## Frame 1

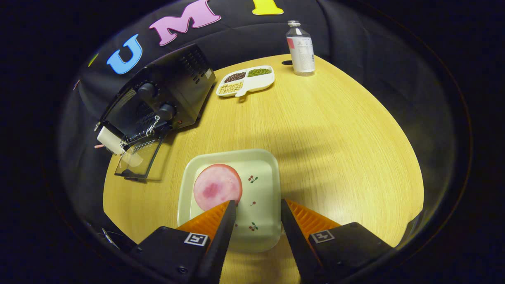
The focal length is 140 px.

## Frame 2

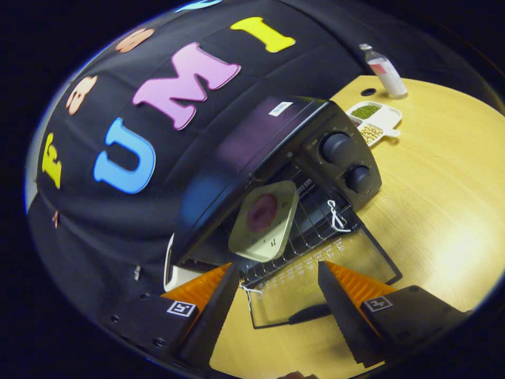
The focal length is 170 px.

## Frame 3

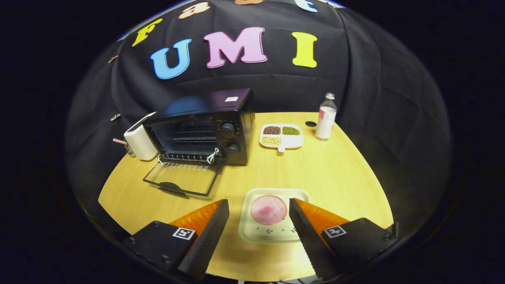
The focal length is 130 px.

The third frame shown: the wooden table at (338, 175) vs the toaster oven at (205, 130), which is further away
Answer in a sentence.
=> Seen from the camera, of the wooden table at (338, 175) and the toaster oven at (205, 130) the further one is the toaster oven.
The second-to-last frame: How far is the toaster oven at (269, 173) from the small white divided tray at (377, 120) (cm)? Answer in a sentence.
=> The toaster oven at (269, 173) and the small white divided tray at (377, 120) sit about 32.5 centimeters from each other.
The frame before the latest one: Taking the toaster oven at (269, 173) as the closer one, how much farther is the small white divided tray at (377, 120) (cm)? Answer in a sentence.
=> How much farther the small white divided tray at (377, 120) is than the toaster oven at (269, 173) from the camera: 11.9 centimeters.
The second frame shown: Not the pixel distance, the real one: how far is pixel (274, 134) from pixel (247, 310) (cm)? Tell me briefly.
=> Going straight from pixel (274, 134) to pixel (247, 310) covers 38.4 centimeters.
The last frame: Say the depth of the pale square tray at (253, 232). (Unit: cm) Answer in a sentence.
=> Relative to the camera, the pale square tray at (253, 232) sits at a depth of 21.3 centimeters.
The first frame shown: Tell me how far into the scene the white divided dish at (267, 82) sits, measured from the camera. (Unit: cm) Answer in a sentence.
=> From where the picture was taken, the white divided dish at (267, 82) is about 30.2 centimeters away.
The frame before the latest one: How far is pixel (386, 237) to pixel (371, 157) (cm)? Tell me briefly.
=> As the crow flies, pixel (386, 237) to pixel (371, 157) is 13.1 centimeters.
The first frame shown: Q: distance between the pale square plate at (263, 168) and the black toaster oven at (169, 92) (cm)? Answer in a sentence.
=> As the crow flies, the pale square plate at (263, 168) to the black toaster oven at (169, 92) is 22.6 centimeters.
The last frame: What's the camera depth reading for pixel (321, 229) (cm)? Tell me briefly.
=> The range from the camera to pixel (321, 229) is 6.8 centimeters.
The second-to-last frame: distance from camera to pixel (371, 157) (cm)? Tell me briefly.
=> Pixel (371, 157) is at a depth of 17.0 centimeters.
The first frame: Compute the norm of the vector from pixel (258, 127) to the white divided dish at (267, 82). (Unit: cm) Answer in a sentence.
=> The Euclidean distance from pixel (258, 127) to the white divided dish at (267, 82) measures 16.1 centimeters.
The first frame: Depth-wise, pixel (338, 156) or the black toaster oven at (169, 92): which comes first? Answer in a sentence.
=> Of pixel (338, 156) and the black toaster oven at (169, 92), the lower depth value goes to pixel (338, 156).
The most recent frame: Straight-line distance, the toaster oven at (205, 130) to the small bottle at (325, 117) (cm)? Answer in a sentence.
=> In the real scene, the toaster oven at (205, 130) and the small bottle at (325, 117) are separated by 44.5 centimeters, point to point.
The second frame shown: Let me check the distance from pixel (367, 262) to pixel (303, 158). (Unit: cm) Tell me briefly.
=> The Euclidean distance from pixel (367, 262) to pixel (303, 158) measures 18.9 centimeters.
